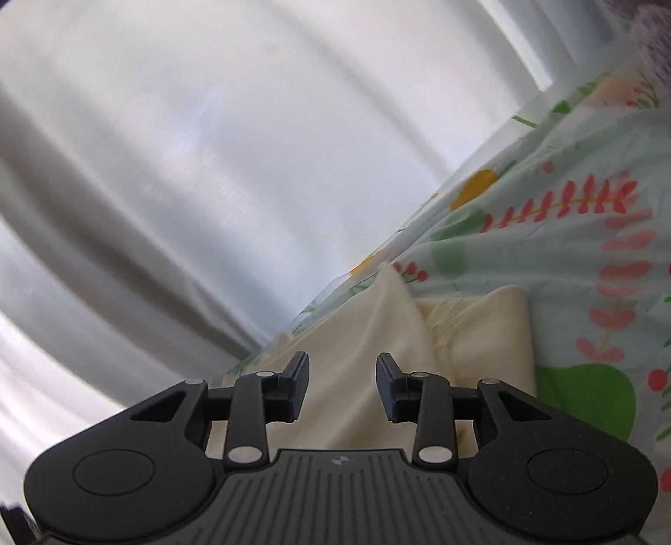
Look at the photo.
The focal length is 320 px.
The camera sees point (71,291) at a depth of 37 cm.
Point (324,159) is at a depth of 36 cm.
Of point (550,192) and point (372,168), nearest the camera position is point (550,192).
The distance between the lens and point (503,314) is 16 cm.
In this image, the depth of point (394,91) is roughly 32 cm.
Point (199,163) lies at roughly 35 cm from the camera.
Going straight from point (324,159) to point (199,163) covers 15 cm.
